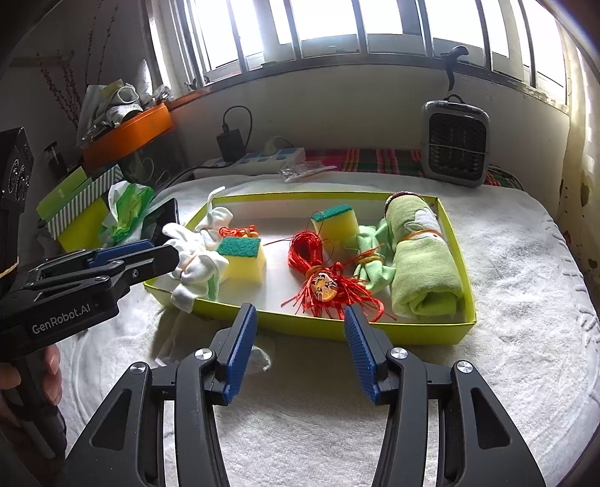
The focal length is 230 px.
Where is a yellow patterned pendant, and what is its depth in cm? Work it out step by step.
Position in the image: (323, 286)
Edge pixels: (313, 293), (333, 281)
Size in the image = √((333 − 313)² + (293 − 281)²) = 23 px
Actual size ≈ 1.8 cm
Distance = focal length × actual size / size in the image = 230 × 1.8 / 23 = 18.0 cm
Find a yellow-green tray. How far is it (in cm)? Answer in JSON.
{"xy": [409, 333], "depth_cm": 12.8}
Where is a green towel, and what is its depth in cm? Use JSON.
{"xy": [426, 284], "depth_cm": 12.8}
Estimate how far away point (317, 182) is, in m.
0.336
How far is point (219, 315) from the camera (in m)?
0.172
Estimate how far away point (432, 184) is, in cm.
30.1
